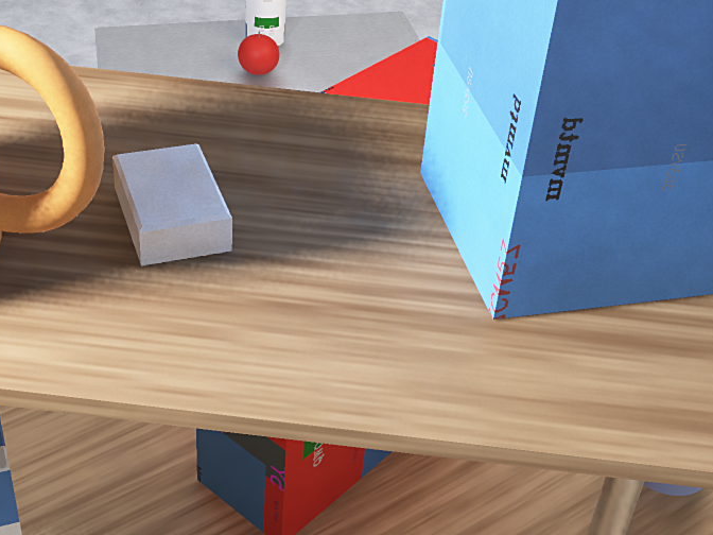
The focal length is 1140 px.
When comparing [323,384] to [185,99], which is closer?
[323,384]

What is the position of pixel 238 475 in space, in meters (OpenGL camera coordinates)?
(-0.064, -0.113, -0.616)

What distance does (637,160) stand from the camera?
28.7 centimetres

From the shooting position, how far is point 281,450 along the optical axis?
574mm

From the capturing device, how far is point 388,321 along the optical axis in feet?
1.012

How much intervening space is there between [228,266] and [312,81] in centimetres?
154.6

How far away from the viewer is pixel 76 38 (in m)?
2.812

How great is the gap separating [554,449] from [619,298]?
6.0 centimetres

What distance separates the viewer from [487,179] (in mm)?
304

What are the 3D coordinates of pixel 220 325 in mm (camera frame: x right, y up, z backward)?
(-36, -15, -302)

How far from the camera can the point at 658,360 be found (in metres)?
0.304

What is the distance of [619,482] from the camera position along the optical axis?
1.642ft

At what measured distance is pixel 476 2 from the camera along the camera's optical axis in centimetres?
29.9

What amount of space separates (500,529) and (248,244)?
1.201 feet

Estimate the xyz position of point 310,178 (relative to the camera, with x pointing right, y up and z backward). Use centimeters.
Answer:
(-1.5, 2.8, -35.7)

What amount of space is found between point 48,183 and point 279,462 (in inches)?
10.70

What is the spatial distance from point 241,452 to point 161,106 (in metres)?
0.267

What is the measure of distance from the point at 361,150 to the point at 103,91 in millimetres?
92

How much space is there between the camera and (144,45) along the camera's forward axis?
188.8 centimetres
